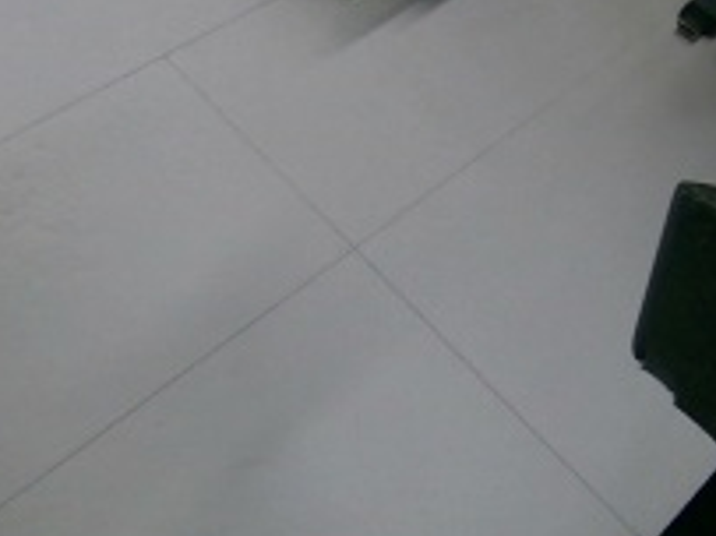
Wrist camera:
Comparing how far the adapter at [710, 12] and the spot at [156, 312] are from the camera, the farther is the adapter at [710, 12].
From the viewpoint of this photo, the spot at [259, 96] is 25.0 centimetres away.
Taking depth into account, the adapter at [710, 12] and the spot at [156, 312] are 23.6 centimetres apart.
